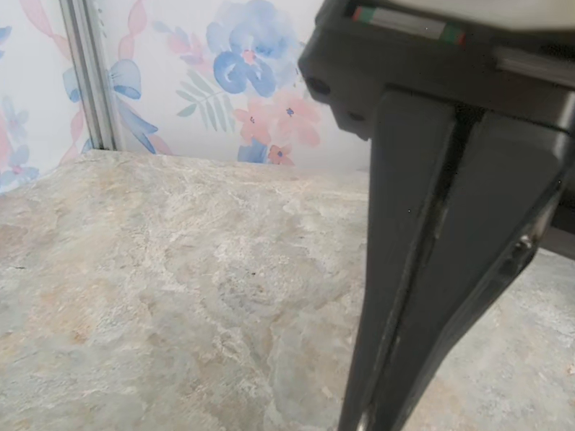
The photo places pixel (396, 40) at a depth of 0.118 metres.
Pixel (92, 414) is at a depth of 0.350 metres.
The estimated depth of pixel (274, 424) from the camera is 0.326 metres.
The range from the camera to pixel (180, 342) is 0.405 metres.
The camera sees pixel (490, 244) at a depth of 0.101 metres.
